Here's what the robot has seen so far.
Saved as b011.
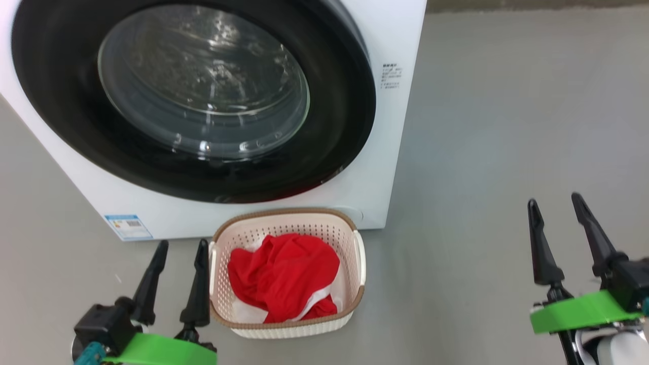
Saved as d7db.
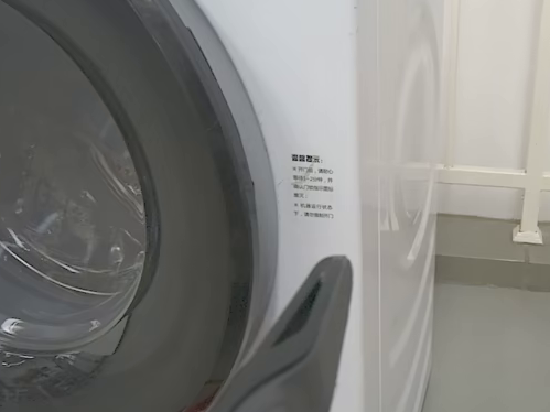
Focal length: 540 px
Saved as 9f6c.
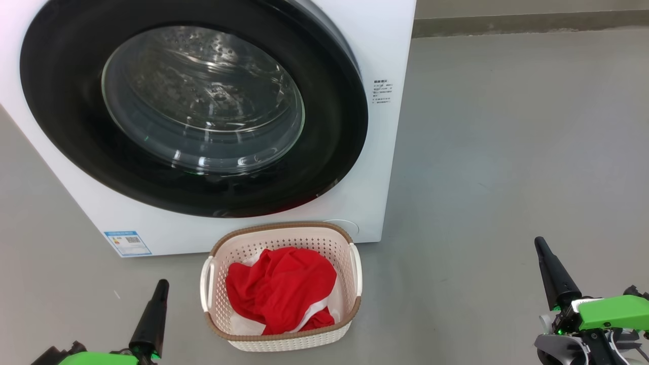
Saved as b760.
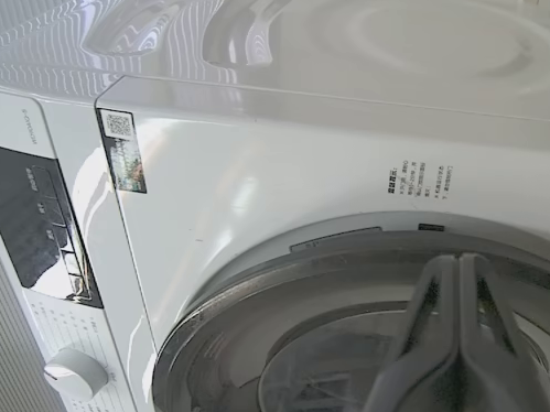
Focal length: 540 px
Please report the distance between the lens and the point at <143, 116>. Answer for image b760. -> ~43.8 cm.
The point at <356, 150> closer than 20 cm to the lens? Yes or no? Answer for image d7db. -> No.
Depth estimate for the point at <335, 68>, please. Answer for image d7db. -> ~36.7 cm.
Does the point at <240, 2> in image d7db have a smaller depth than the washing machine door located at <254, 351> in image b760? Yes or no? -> Yes.
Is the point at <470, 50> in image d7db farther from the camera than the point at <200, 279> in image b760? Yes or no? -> Yes.
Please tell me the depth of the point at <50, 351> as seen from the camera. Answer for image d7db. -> ~54.9 cm.
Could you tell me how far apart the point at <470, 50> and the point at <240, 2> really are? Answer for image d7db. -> ~101.9 cm.
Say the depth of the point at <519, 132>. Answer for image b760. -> ~39.4 cm.
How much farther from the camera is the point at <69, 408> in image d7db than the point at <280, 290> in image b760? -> 9.1 cm.
